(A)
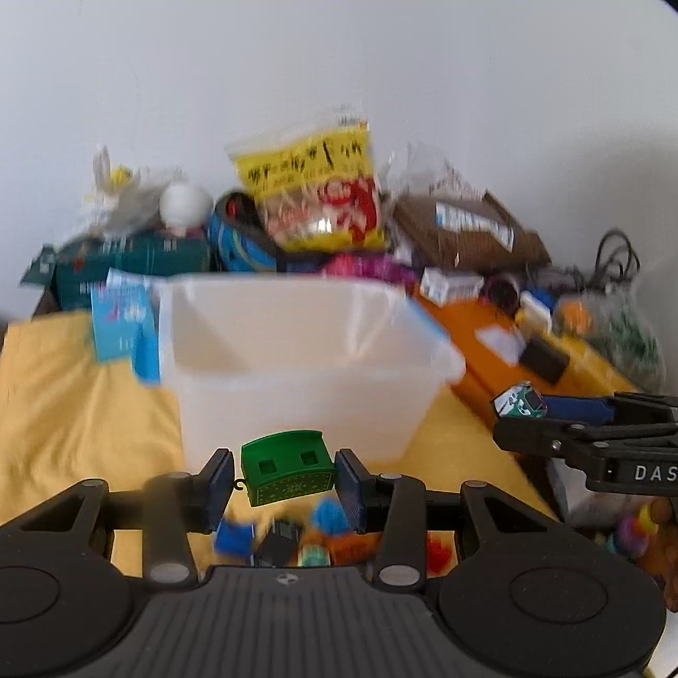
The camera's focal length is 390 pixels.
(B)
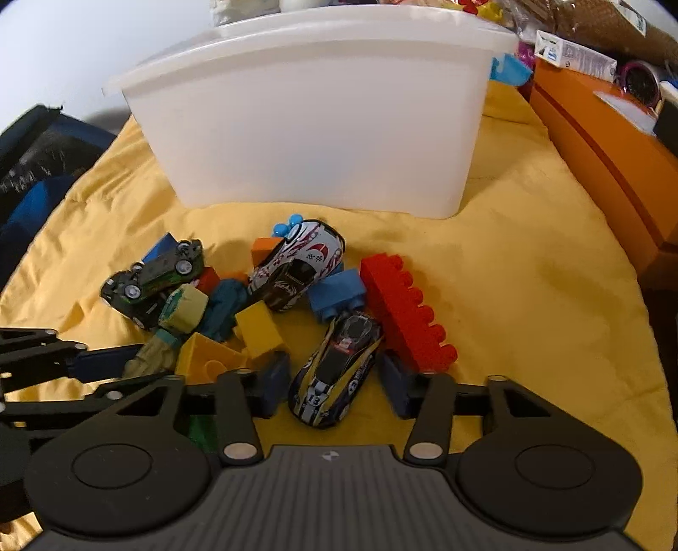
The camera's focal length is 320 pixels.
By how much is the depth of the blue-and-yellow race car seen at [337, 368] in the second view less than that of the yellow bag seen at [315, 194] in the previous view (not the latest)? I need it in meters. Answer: 0.489 m
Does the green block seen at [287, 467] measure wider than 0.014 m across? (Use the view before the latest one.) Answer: yes
